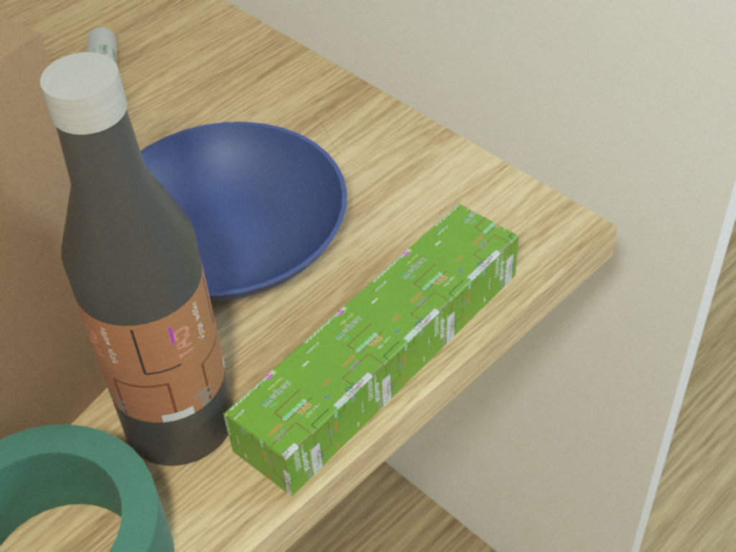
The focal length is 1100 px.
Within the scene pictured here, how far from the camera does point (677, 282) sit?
0.881 meters

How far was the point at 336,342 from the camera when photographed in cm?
58.1

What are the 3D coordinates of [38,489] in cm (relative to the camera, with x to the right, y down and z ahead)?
(-16.4, 10.6, 54.5)

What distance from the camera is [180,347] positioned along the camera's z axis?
1.679ft

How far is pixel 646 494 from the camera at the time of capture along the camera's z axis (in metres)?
1.091

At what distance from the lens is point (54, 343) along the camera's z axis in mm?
557

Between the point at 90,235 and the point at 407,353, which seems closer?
the point at 90,235

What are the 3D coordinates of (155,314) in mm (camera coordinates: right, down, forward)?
(-95, 17, 489)

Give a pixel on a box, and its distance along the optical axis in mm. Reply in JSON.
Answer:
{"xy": [371, 348], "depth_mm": 577}

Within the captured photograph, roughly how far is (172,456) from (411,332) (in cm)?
14.1

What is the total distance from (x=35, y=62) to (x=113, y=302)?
0.355ft

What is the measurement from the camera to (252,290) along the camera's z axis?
0.612m

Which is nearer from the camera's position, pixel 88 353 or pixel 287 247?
pixel 88 353

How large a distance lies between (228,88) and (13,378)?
32.0 centimetres

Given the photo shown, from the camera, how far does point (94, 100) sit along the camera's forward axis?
0.418 metres

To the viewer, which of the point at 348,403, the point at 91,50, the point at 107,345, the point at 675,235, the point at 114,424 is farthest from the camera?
the point at 675,235

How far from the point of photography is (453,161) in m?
0.726
